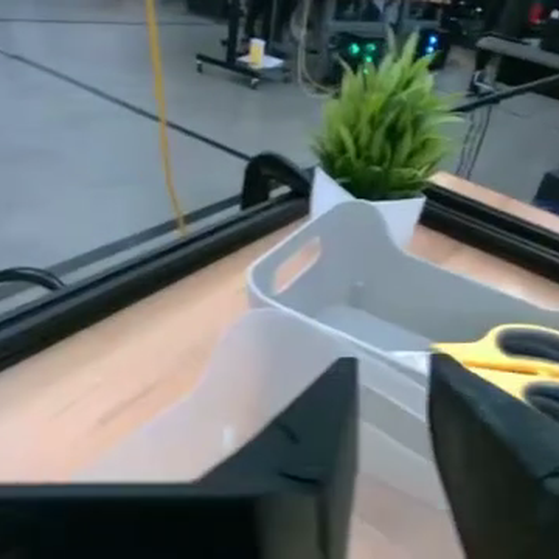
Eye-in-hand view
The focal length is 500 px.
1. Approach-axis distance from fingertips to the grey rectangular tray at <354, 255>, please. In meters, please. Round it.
0.22
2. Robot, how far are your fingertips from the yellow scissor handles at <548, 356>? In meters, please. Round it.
0.20
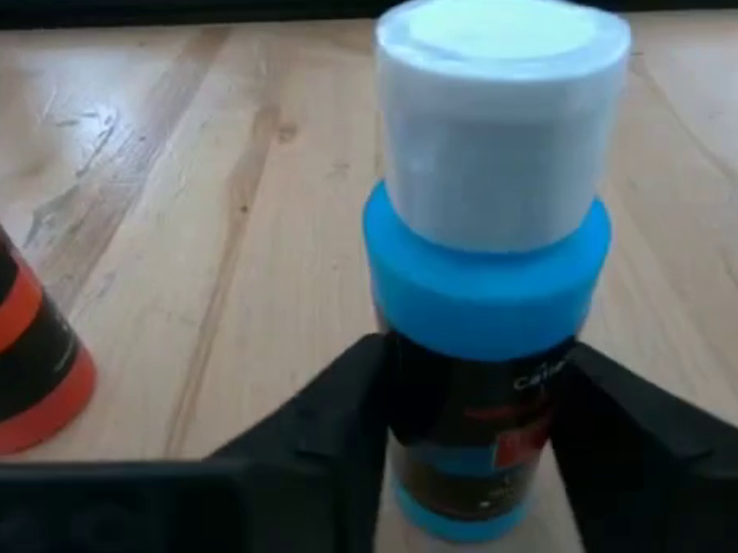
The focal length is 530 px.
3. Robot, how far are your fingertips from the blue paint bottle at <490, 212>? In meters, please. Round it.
0.05
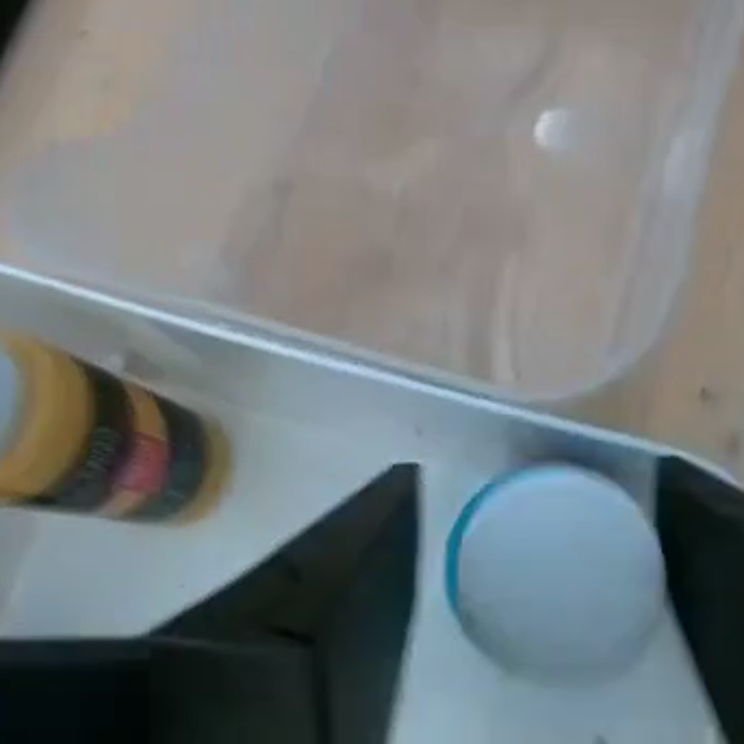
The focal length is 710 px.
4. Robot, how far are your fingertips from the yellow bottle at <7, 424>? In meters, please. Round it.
0.10
